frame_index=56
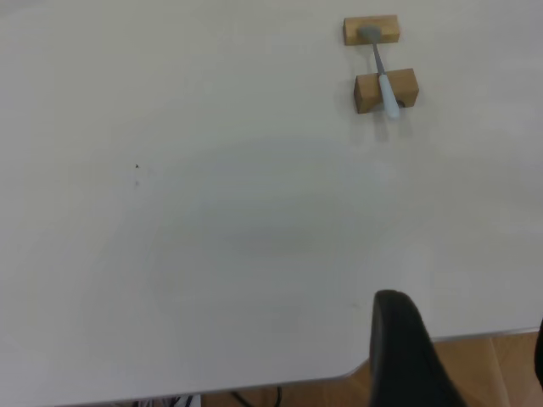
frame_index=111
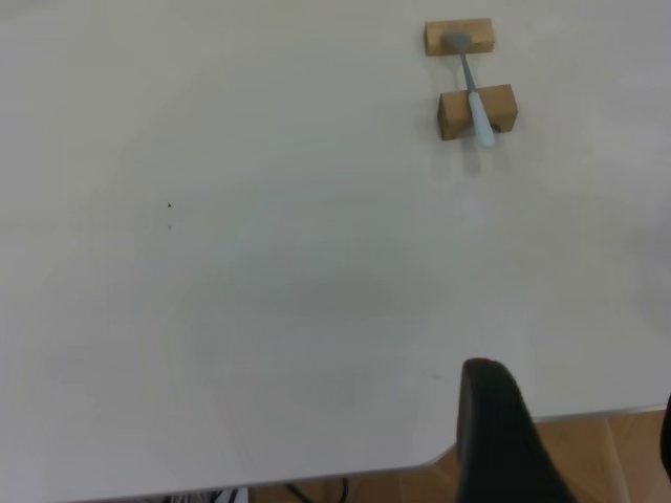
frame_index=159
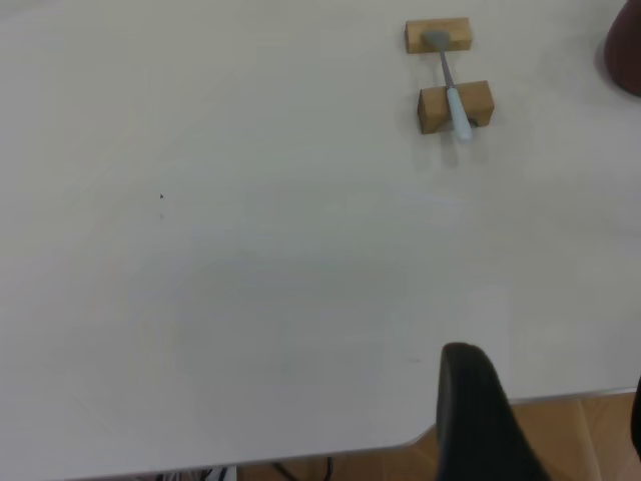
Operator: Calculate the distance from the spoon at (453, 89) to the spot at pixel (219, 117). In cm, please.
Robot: 21.4 centimeters
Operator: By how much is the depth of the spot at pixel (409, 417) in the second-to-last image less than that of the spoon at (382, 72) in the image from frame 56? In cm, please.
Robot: 11.1 centimeters
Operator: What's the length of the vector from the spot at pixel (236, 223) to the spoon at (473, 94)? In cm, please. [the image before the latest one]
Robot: 22.4 centimeters
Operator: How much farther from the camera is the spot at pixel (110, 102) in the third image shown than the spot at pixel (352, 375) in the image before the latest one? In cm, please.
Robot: 10.8 centimeters
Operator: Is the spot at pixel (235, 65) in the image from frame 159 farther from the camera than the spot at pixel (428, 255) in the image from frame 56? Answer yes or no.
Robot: yes
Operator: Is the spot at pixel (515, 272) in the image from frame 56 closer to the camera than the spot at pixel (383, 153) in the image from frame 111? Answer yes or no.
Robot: yes
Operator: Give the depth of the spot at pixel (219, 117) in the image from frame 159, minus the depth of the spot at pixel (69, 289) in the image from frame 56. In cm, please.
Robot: 8.5 centimeters
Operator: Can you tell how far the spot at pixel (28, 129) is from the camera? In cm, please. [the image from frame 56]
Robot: 56.5 centimeters
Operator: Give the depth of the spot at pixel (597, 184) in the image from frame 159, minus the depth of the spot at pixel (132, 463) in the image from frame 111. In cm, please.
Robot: 7.6 centimeters
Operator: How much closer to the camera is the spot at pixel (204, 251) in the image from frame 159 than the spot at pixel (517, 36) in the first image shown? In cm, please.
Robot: 7.8 centimeters
